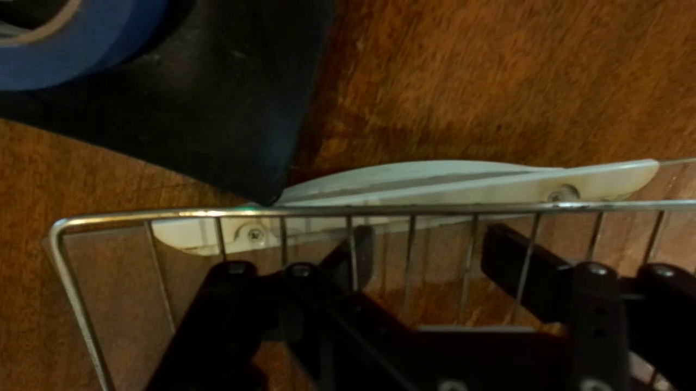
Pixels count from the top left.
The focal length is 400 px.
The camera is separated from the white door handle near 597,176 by 16.2 centimetres.
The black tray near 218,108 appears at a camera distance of 15.0 centimetres.
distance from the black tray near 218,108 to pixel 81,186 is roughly 8.4 centimetres
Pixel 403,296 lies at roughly 20.9 centimetres from the camera.
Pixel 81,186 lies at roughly 18.1 centimetres from the camera.
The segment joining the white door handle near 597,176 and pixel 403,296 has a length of 10.6 centimetres.
